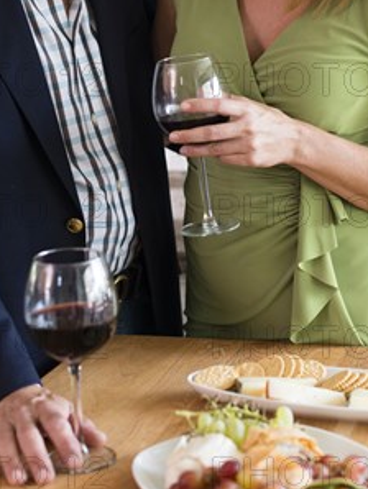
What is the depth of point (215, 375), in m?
1.58
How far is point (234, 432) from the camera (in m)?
1.34
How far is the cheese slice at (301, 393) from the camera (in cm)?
153.3
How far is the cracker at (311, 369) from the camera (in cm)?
160.7
